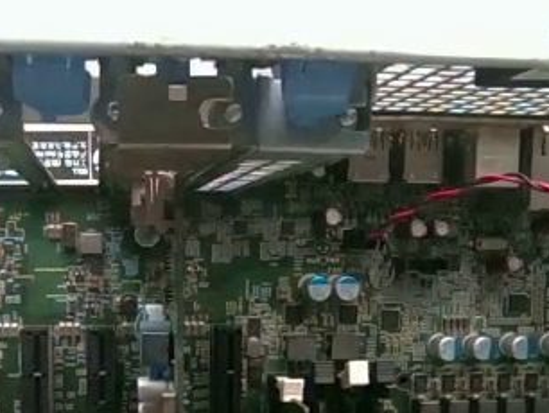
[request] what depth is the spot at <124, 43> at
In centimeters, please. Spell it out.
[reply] eight centimetres
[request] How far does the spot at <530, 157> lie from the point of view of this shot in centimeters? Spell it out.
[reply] twenty-three centimetres
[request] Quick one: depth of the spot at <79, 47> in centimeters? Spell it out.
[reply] eight centimetres
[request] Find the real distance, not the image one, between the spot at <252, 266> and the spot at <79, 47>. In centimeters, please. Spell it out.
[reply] sixteen centimetres
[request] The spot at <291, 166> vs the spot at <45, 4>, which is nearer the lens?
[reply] the spot at <45, 4>
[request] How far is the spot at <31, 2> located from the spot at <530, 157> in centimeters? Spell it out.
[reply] eighteen centimetres
